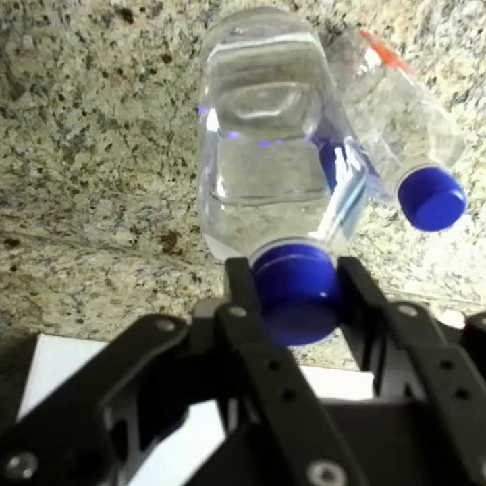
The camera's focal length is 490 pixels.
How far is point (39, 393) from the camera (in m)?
0.368
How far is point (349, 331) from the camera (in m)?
0.156
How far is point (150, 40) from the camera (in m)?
0.367
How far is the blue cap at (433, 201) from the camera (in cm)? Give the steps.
Real size: about 3.3 cm
Edges: (415, 172), (448, 226)
Size in the image = sqrt((448 - 415)^2 + (226 - 172)^2) = 63 px
Depth = focal length * real size / size in the image = 490 * 3.3 / 63 = 25.7 cm
